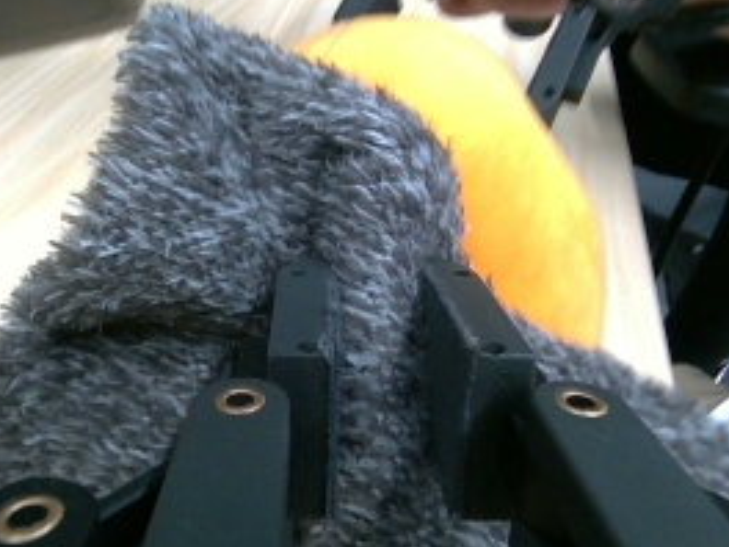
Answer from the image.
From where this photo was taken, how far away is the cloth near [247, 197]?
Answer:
9.4 cm
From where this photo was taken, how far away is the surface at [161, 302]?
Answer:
8.8 cm
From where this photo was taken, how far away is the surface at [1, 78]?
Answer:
25.8 cm
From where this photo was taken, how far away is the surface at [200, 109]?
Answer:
9.1 cm
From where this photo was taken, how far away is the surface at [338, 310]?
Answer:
9.3 cm
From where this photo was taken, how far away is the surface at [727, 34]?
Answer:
34.1 cm
